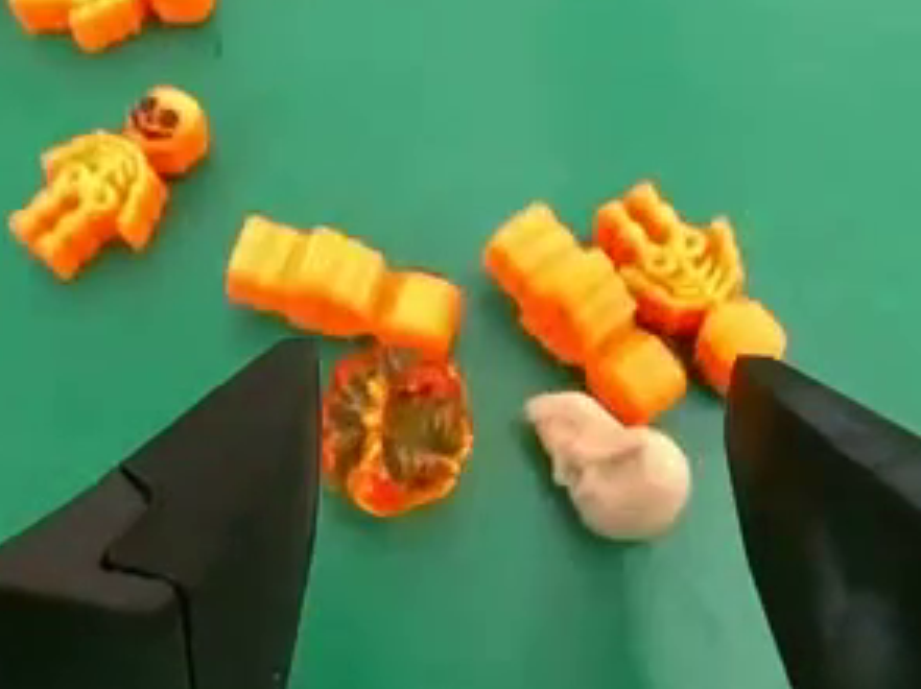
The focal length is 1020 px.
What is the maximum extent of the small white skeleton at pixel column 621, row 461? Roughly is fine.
2 cm
